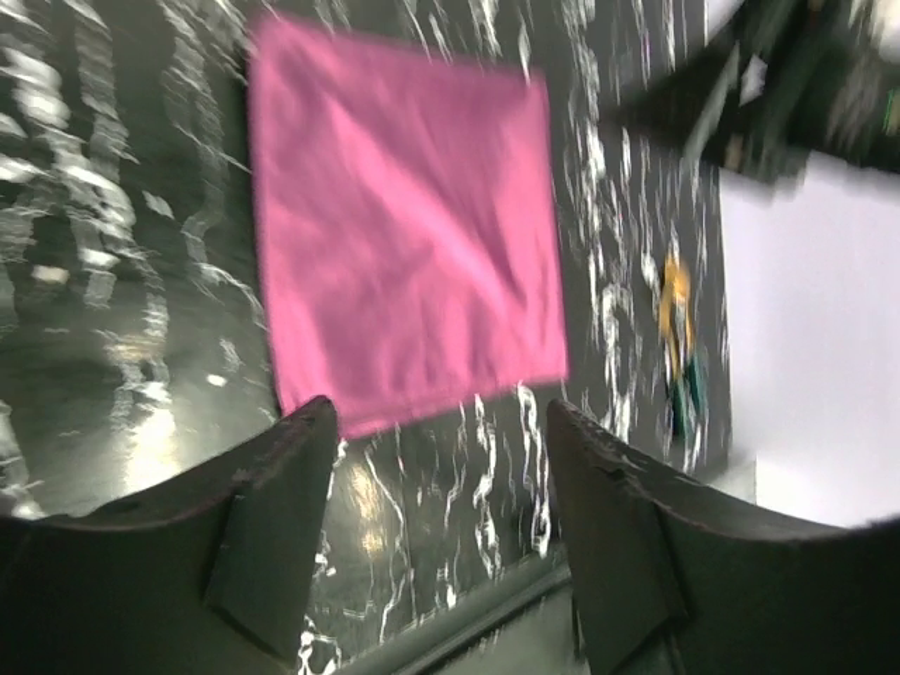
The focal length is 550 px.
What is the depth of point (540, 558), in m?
0.472
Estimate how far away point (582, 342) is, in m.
0.507
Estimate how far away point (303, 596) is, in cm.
11.9
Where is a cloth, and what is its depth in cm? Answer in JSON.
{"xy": [404, 190], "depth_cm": 37.5}
